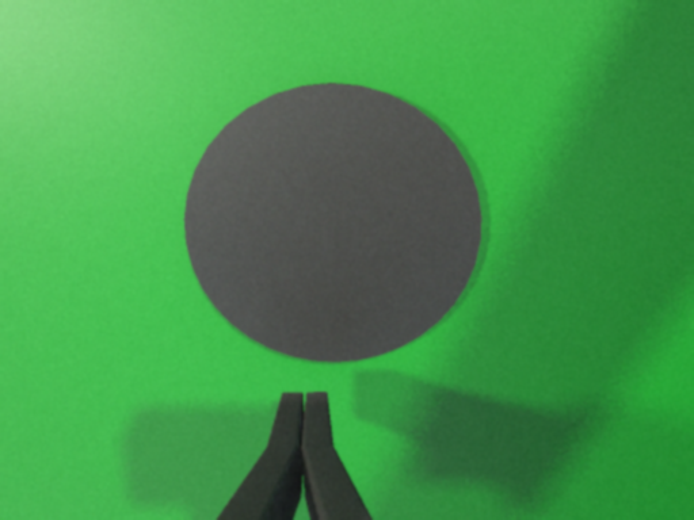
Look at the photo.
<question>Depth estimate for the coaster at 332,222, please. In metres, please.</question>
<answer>The camera is 0.138 metres from the coaster at 332,222.</answer>
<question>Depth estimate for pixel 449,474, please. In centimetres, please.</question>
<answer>Close to 19.0 centimetres.</answer>
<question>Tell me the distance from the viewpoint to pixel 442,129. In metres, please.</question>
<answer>About 0.131 metres from the camera.</answer>
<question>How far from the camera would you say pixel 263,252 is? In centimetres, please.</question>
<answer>Somewhere near 14.2 centimetres.</answer>
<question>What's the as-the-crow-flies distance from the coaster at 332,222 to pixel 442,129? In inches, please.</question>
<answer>Just about 1.7 inches.</answer>
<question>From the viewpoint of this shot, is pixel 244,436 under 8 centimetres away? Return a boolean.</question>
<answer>false</answer>
